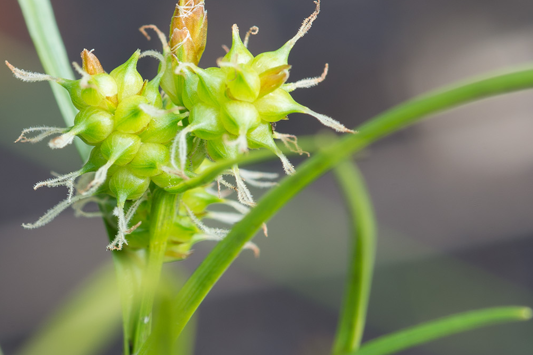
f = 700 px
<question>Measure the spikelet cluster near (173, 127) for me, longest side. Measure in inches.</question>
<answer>0.5 inches</answer>
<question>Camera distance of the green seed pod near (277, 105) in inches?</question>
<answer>1.0 inches</answer>
